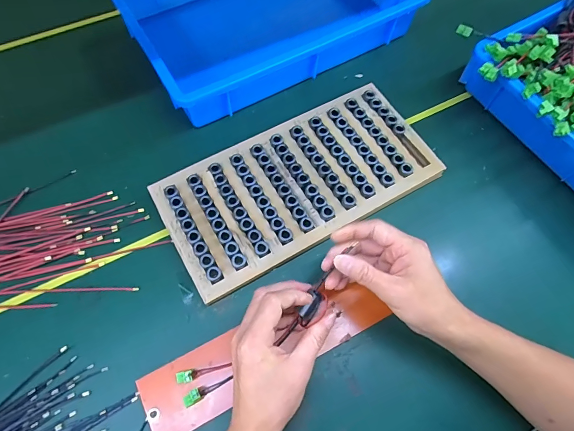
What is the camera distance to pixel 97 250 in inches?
17.28

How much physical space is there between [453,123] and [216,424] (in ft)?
1.684

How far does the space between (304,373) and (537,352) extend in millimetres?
225

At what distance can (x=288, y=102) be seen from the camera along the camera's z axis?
21.36 inches

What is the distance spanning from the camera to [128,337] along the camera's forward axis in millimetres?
403

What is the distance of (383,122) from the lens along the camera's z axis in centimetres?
49.4

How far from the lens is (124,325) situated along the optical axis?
407 mm

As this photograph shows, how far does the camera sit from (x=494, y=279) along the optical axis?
458 mm

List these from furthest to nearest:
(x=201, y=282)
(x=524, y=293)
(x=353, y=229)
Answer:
(x=524, y=293) > (x=201, y=282) > (x=353, y=229)

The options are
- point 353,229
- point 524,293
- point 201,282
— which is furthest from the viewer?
point 524,293

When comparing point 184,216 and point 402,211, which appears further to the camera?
point 402,211

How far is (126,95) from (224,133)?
17.0 centimetres

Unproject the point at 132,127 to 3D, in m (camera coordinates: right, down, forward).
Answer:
(-0.227, -0.129, 0.514)

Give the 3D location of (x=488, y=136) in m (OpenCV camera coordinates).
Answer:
(0.297, -0.117, 0.518)

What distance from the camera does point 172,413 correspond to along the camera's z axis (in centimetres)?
36.3

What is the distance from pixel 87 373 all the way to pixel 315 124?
0.409m

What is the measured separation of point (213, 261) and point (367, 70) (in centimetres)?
47.7

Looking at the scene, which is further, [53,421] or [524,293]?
[524,293]

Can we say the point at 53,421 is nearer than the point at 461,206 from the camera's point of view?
Yes

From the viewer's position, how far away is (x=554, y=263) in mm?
458

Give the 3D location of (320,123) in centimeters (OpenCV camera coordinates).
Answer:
(4.7, -12.8, 48.8)

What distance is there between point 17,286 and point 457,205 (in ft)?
1.871

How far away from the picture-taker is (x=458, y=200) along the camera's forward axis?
490 mm
